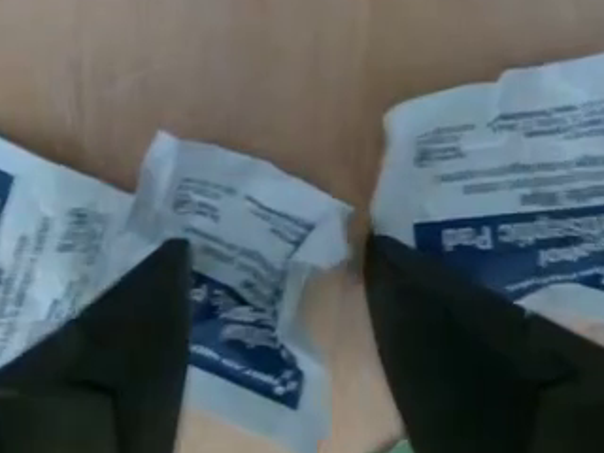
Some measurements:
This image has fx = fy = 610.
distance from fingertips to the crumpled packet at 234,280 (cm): 1.3
